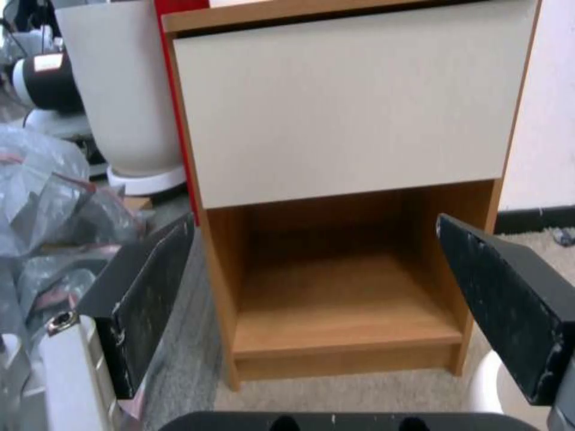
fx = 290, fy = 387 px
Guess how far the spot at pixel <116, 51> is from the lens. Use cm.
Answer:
84.6 centimetres
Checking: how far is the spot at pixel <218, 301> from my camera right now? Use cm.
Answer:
43.5 centimetres
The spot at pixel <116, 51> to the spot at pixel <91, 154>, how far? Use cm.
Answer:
57.7 centimetres
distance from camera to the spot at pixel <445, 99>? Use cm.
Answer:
31.0 centimetres
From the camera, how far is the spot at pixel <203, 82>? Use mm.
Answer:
306 millimetres
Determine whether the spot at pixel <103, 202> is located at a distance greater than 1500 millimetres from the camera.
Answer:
No
